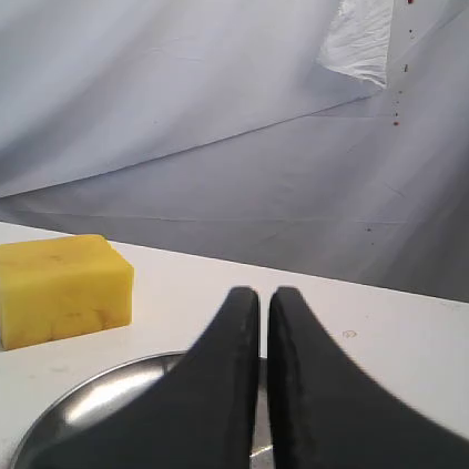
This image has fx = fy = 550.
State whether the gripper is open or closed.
Almost closed, with a narrow gap
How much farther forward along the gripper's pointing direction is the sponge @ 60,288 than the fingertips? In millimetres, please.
349
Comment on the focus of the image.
Gripper blurry, background fairly sharp
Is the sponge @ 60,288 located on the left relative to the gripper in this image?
Yes
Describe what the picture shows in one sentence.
A dark two-fingered gripper is over a shiny metal bowl or pan on a white tabletop, with a yellow sponge-like block to the left and a pale grey sheet hanging behind.
